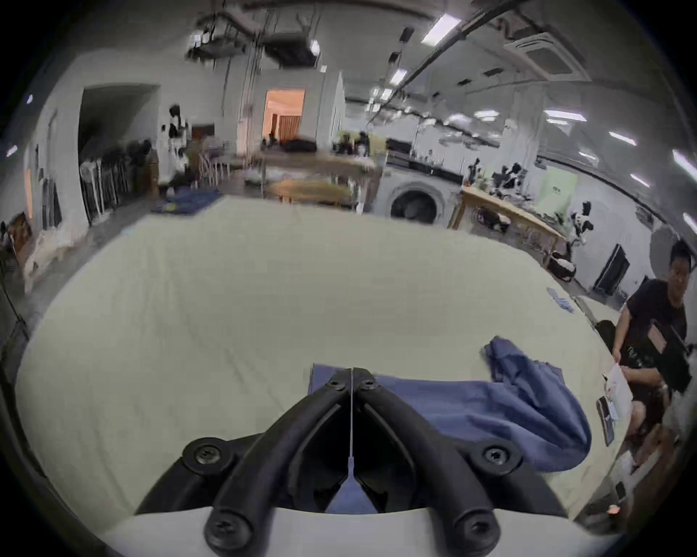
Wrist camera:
What distance separates pixel (x=197, y=377) from the camera? Answer in m. Just the number.
0.204
Find the depth of pixel (x=276, y=211). Answer in m. Just the number.
0.707
How far is pixel (x=182, y=178) beyond pixel (x=216, y=194) as seen from the camera? Answer in m. Just the number.
1.521
